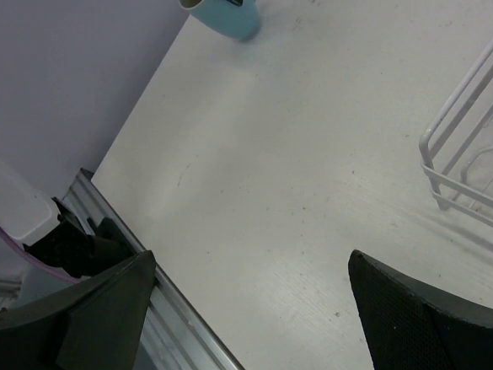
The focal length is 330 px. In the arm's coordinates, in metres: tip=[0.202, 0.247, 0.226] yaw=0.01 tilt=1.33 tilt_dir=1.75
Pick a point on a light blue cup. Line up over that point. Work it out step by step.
Light blue cup: at (233, 18)
Going straight down, the gripper lands at: (380, 298)
Error right in the picture ≈ -0.129 m
Error up in the picture ≈ 0.397 m
Picture right, in the arm's axes = (cos(yaw), sin(yaw)) = (cos(0.01), sin(0.01)) = (1.000, 0.010)
Picture up, in the arm's axes = (-sin(yaw), cos(yaw)) = (-0.010, 1.000)
Move = error right × picture right + error up × picture up = -0.129 × (1.000, 0.010) + 0.397 × (-0.010, 1.000) = (-0.133, 0.396) m
Goal = tip + move = (0.202, 0.247) + (-0.133, 0.396) = (0.069, 0.643) m
Length of the move = √((-0.133)² + 0.396²) = 0.418 m
Lined up already (within 0.02 m)? 0.418 ≥ 0.02, so no
